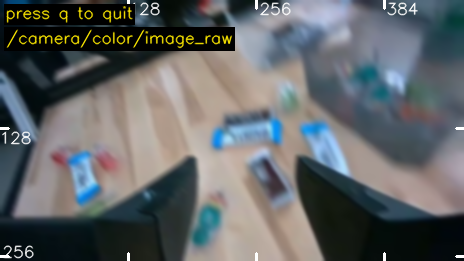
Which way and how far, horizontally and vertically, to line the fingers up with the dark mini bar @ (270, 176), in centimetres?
right by 3.4 centimeters and down by 9.1 centimeters

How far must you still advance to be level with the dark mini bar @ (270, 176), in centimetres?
13.8 centimeters

